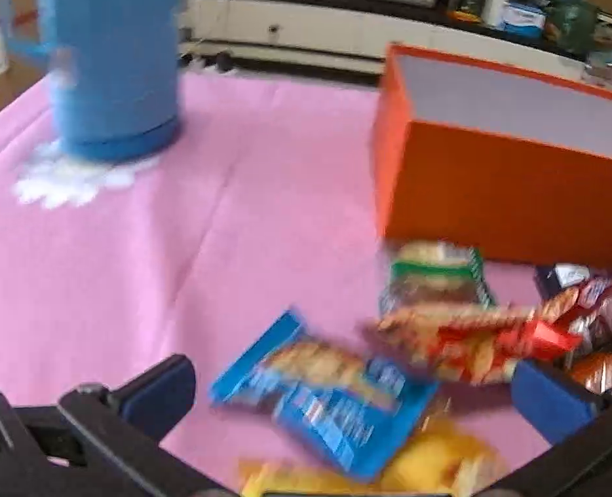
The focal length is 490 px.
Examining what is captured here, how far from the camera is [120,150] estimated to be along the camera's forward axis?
397mm

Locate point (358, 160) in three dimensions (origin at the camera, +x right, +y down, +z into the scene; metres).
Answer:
(0.046, -0.079, 0.429)

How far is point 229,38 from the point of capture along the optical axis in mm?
1546

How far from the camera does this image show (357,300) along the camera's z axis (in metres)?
0.298

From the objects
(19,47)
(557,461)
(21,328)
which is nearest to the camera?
(557,461)

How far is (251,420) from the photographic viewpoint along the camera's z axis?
228 millimetres

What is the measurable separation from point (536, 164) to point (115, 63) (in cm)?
32.6

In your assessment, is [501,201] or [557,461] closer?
[557,461]

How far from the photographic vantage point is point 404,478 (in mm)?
186

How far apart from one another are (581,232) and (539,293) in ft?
0.191

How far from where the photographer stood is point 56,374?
235mm

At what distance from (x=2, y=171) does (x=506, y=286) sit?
16.93 inches

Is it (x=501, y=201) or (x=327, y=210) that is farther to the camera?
(x=327, y=210)

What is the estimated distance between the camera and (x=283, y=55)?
156.4cm

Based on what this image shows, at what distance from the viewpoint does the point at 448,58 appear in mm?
407

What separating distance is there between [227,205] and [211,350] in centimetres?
13.4

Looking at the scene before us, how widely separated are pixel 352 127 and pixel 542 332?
318mm

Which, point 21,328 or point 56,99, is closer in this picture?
point 21,328

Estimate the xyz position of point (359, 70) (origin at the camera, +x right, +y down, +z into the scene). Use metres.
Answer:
(0.173, -0.605, 1.569)

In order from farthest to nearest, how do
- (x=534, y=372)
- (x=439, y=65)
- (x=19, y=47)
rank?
(x=439, y=65) > (x=19, y=47) > (x=534, y=372)

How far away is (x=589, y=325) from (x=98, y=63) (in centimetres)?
39.1

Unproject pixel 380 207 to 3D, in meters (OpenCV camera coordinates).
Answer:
(0.054, -0.030, 0.354)

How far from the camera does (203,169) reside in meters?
0.397
